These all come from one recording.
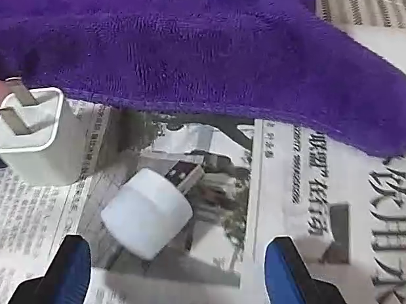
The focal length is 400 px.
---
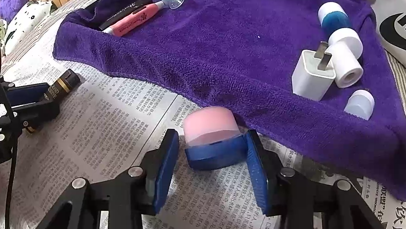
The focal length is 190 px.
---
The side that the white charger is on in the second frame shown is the right.
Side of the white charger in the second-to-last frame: left.
